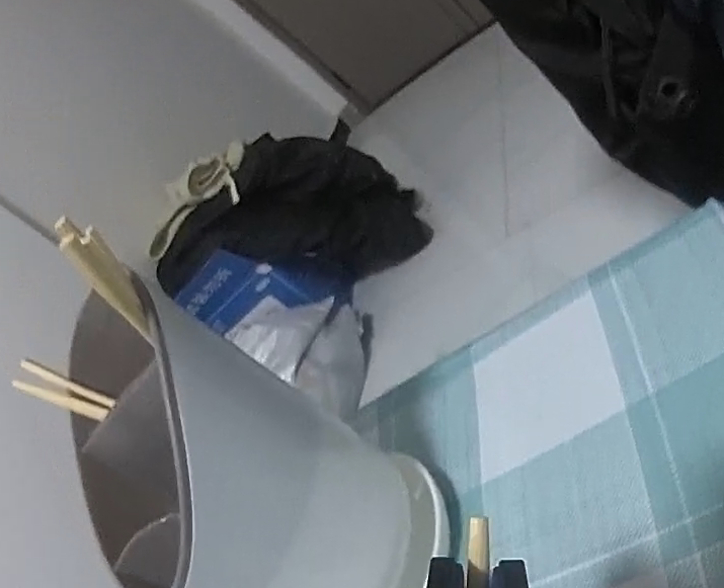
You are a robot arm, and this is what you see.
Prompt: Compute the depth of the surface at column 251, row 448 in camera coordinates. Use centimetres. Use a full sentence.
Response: Relative to the camera, the surface at column 251, row 448 sits at a depth of 21.0 cm.

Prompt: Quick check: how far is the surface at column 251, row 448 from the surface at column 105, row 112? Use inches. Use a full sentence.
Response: The real-world distance between the surface at column 251, row 448 and the surface at column 105, row 112 is approximately 68.1 in.

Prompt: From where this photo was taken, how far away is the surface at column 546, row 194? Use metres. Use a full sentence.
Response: The surface at column 546, row 194 has a depth from the camera of 1.202 m.

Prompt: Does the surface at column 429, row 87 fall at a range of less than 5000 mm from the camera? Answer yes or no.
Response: Yes.

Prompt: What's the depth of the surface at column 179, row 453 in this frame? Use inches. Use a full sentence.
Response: The distance from the camera to the surface at column 179, row 453 is 7.5 in.

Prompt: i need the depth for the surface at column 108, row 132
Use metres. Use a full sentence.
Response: From the lens, the surface at column 108, row 132 is about 1.636 m away.

